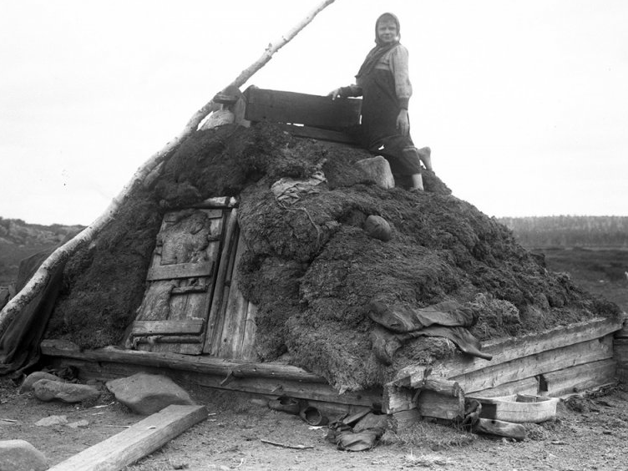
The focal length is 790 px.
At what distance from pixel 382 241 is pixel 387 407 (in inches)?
75.5

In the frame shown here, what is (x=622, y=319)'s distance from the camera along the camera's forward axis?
9532mm

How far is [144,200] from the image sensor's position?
9503 millimetres

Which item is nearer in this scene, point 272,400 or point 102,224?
point 272,400

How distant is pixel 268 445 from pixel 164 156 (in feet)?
13.4

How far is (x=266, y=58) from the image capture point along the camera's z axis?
360 inches

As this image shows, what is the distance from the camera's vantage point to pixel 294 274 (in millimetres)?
7830

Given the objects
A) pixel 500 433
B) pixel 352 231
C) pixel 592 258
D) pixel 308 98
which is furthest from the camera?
pixel 592 258

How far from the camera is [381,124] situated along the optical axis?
931 cm

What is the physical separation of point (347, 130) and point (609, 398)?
423cm

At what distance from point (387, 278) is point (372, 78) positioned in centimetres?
293

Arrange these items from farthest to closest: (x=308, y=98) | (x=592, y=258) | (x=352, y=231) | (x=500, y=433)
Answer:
(x=592, y=258) → (x=308, y=98) → (x=352, y=231) → (x=500, y=433)

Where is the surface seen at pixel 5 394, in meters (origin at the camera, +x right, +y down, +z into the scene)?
(-3.38, 1.74, 8.60)

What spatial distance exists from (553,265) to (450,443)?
19.6 metres

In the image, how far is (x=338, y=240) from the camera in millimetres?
7820

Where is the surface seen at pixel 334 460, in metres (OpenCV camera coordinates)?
(0.15, 1.70, 6.04)

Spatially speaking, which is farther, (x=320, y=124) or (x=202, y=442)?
(x=320, y=124)

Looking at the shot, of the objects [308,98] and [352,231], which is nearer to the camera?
[352,231]

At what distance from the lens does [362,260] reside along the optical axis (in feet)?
24.9

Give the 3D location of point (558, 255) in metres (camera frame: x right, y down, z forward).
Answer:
(8.27, 0.66, 27.29)

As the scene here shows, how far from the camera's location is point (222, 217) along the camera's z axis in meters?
8.78

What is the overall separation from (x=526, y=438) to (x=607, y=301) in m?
3.36

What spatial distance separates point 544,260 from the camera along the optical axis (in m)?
10.1
